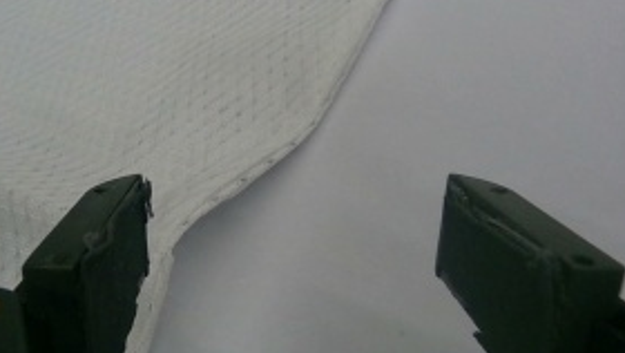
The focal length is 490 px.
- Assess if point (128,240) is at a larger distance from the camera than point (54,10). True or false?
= false
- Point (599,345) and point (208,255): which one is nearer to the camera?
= point (599,345)
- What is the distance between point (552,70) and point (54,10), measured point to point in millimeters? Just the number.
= 228
